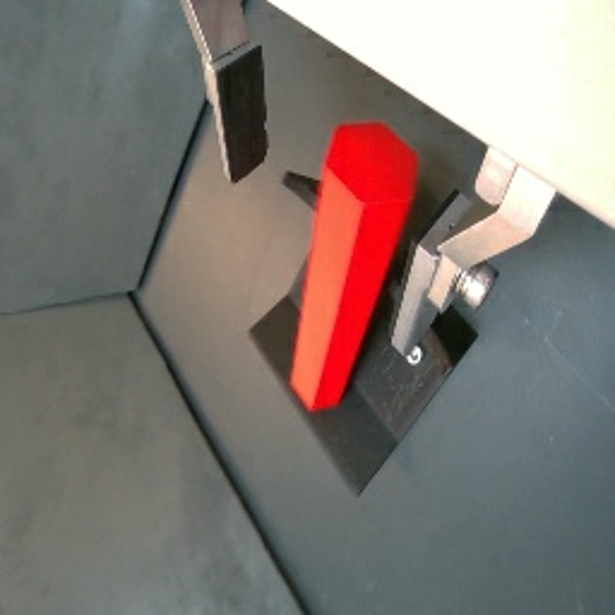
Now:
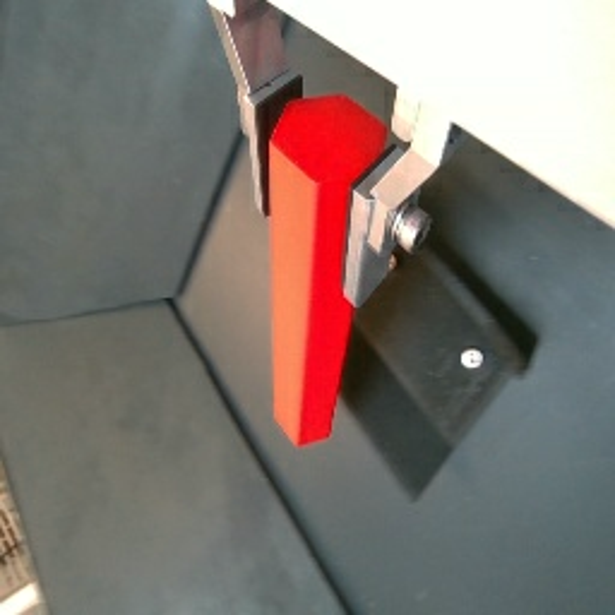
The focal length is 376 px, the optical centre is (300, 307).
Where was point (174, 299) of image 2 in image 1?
[134, 292]
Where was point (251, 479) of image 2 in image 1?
[208, 474]
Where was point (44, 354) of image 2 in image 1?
out of view
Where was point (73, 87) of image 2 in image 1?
[21, 75]
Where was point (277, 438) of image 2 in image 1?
[234, 433]
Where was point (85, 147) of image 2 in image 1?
[36, 138]
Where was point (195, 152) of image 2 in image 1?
[151, 145]
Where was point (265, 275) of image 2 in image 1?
[222, 270]
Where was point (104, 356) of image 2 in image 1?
[62, 352]
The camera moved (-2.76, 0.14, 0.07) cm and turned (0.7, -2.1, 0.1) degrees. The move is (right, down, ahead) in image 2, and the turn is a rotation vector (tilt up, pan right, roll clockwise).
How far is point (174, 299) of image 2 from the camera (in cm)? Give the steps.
Match in image 1: (134, 292)
Lens distortion: small
Without the rotation = (134, 292) rotated by (-0.7, 2.1, -0.1) degrees = (150, 297)
Disparity in x = 150 - 174 = -24 px
Pixels from centre = 150 - 300 = -150 px
Depth = (focal length · move right - pixels from centre · move ahead) / disparity = (376 · (-2.76) - (-150) · 0.07) / (-24) = (-1037.76 - (-10.5)) / (-24) = -1027.26 / (-24) = 42.8 cm
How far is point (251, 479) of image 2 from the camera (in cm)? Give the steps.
Match in image 1: (208, 474)
Lens distortion: small, but non-square pixels can throw off triangulation
Estimated depth ≈ 35.5 cm
